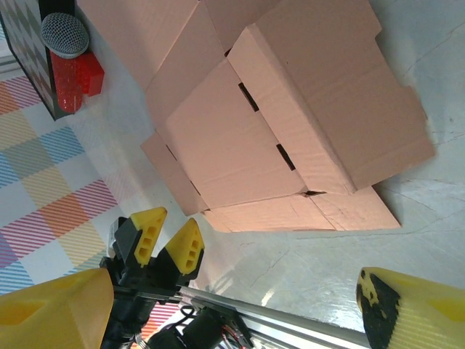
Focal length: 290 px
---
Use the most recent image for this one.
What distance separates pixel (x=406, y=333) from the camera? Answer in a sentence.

Pixel (x=406, y=333) sits 6.9 cm from the camera.

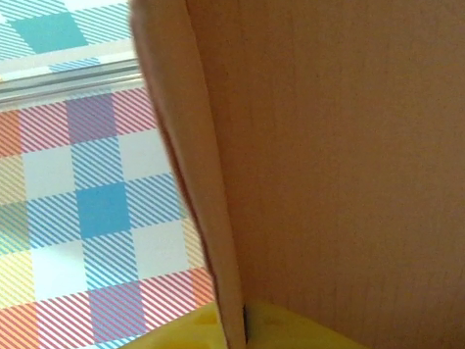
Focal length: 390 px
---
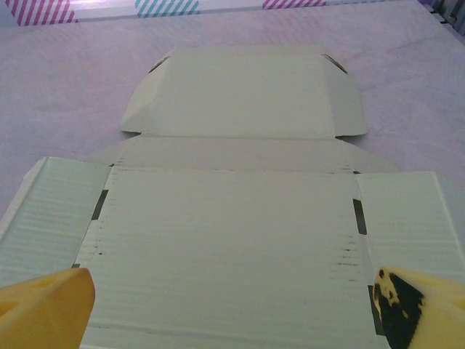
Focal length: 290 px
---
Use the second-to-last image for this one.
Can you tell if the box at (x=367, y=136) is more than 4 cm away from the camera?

yes

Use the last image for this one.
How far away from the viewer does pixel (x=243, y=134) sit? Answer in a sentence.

Measured from the camera, pixel (x=243, y=134) is 20.6 cm away.

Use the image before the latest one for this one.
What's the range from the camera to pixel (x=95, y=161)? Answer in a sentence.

The scene depth at pixel (x=95, y=161) is 69.7 cm.

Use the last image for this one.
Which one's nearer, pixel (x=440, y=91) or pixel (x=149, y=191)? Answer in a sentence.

Comparing pixel (x=440, y=91) and pixel (x=149, y=191), the smaller distance from the camera belongs to pixel (x=149, y=191).

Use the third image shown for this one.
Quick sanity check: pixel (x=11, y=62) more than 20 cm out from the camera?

yes

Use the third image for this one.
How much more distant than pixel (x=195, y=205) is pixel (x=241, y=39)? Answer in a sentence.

The additional distance from the camera to pixel (x=241, y=39), beyond pixel (x=195, y=205), is 16.4 cm.

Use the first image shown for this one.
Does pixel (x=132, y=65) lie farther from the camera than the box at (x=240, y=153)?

yes

